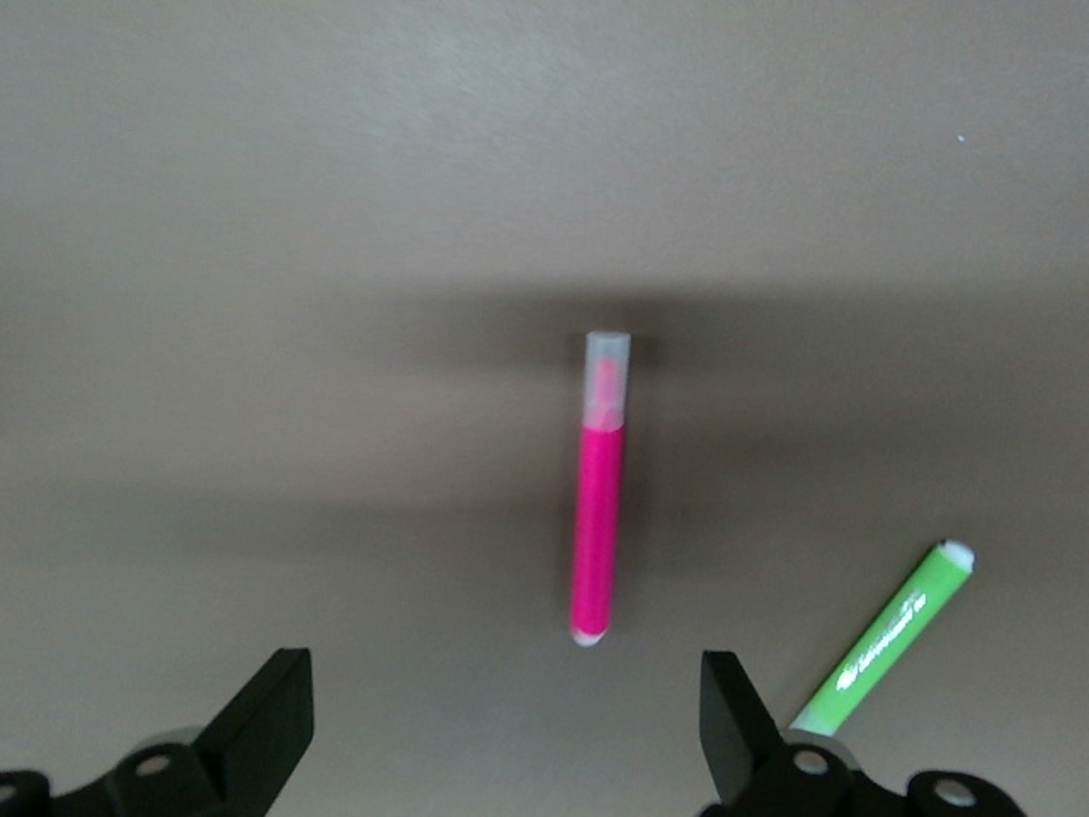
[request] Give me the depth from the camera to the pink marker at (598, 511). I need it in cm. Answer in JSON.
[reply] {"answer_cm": 26.1}
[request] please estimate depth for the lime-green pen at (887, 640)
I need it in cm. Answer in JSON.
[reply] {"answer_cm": 27.1}
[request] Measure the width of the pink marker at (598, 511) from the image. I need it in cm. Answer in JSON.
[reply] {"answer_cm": 1.7}
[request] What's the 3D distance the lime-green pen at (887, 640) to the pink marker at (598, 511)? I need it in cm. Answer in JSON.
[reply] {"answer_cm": 13.3}
